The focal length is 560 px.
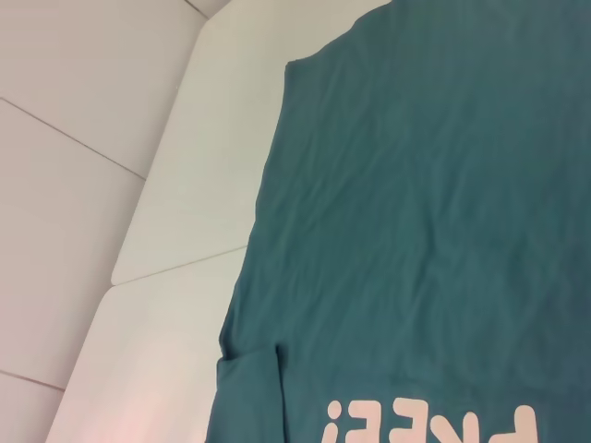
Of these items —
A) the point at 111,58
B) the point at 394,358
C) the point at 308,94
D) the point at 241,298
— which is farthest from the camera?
the point at 111,58

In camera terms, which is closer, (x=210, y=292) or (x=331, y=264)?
(x=331, y=264)

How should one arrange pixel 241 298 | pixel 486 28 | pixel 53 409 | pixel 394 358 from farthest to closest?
pixel 53 409, pixel 241 298, pixel 486 28, pixel 394 358

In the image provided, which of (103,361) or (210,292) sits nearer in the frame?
(210,292)

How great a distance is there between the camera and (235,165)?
29.73 inches

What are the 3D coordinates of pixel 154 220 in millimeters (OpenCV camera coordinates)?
(-230, -6, 882)

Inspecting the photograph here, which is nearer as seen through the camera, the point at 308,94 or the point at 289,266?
the point at 289,266

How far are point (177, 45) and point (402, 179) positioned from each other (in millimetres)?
798

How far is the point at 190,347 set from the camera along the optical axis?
62.9cm

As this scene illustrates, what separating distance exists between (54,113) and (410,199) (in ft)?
2.34

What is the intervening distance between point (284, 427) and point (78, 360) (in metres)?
0.51

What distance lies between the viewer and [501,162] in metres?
0.42

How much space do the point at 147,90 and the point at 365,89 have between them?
60.5 centimetres

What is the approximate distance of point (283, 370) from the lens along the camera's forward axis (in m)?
0.49

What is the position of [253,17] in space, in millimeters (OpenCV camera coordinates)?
(-82, -357, 974)

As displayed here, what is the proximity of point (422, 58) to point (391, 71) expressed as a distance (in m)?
0.04

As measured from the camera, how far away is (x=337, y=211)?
1.772 feet

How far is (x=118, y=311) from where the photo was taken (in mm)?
823

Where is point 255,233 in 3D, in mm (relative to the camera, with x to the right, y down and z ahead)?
(-51, 10, 630)

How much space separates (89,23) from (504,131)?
2.782 ft

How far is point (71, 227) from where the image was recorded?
3.051ft

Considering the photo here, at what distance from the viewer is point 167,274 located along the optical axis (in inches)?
29.86

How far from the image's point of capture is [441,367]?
0.38m
